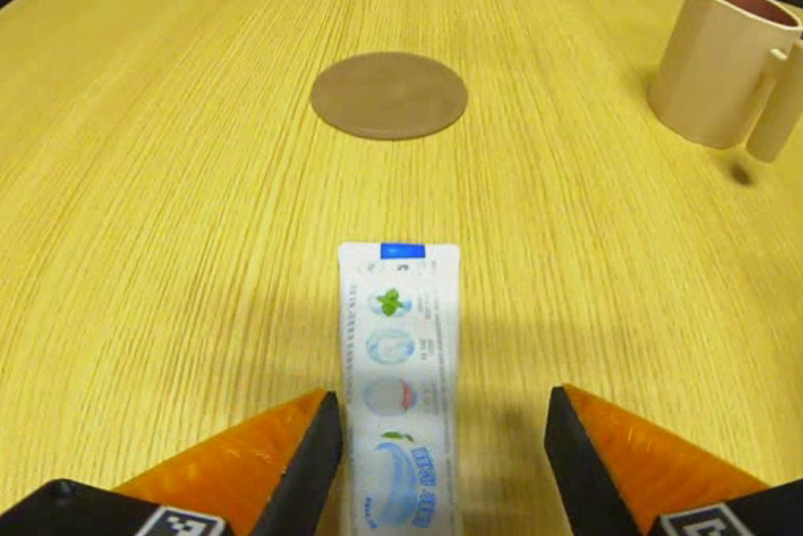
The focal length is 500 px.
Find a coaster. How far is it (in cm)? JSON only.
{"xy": [389, 95], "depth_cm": 29.6}
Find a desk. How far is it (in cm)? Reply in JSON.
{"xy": [76, 250], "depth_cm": 19.1}
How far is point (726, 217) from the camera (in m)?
0.26
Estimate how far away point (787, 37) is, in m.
0.23
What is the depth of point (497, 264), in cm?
21.6
